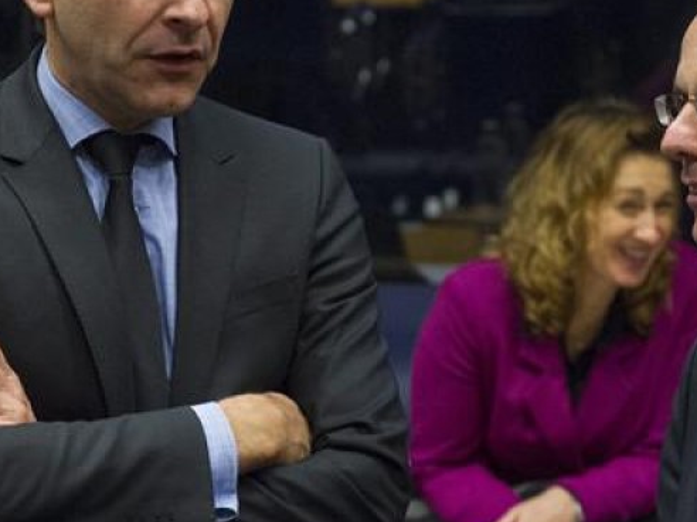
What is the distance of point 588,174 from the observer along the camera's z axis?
9018 mm

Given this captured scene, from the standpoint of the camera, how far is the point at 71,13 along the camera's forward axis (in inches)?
189

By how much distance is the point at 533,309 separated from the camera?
888 cm

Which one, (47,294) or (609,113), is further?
(609,113)

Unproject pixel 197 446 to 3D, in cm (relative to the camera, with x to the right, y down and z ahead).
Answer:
(-14, 17, 467)

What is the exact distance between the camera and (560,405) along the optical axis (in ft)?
29.3

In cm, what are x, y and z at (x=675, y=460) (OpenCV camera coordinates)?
(30, 18, 478)

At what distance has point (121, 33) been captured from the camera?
4.76 metres

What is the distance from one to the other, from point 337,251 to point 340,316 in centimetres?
7

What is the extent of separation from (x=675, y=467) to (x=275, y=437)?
37 cm

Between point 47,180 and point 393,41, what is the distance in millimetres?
5723

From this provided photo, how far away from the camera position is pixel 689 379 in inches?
188

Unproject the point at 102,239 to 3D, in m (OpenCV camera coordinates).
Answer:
(-0.22, -0.02, 4.73)

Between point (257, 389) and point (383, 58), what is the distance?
18.4 feet

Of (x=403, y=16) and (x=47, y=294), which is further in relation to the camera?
(x=403, y=16)

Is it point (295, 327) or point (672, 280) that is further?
point (672, 280)

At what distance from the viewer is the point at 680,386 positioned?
484 cm

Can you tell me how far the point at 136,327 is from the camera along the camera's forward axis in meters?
4.72

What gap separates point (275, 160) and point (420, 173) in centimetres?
546

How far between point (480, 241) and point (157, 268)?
566 centimetres

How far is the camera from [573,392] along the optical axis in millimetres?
8992
